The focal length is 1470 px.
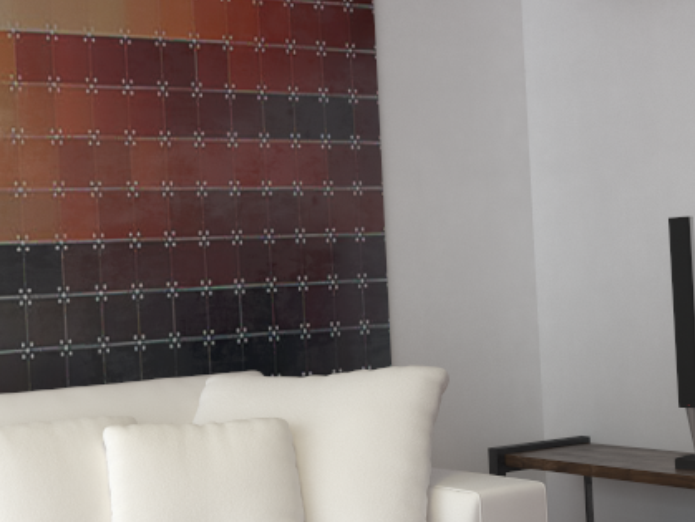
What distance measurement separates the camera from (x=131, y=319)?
13.6 feet

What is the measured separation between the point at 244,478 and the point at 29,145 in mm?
1417

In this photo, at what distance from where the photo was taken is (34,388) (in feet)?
13.1

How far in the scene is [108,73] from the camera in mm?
4129

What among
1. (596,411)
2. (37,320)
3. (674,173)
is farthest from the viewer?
(596,411)

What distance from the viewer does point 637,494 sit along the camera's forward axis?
4.53 meters

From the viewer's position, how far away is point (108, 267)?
4107 millimetres

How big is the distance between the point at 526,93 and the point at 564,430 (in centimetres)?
113

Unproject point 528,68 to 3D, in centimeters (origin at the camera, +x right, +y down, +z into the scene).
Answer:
(61, -65, 491)

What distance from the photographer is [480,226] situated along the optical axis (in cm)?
480

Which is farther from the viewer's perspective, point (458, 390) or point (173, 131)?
point (458, 390)

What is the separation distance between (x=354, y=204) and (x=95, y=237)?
85 centimetres

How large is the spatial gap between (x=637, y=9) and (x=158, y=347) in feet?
5.79

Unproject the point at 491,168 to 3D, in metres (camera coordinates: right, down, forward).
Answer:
(0.48, -0.31, 4.84)

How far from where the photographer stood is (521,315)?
4880 millimetres

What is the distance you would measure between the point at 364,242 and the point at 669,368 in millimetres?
1003

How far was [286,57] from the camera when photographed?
443cm

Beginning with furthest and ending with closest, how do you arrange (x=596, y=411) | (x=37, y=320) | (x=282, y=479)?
1. (x=596, y=411)
2. (x=37, y=320)
3. (x=282, y=479)

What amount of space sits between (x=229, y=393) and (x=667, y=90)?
178 cm

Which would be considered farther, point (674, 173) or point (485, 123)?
point (485, 123)

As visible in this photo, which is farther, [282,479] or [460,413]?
[460,413]

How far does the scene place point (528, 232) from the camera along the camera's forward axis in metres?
4.91

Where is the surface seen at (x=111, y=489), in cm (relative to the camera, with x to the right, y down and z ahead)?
(-47, 46, 298)
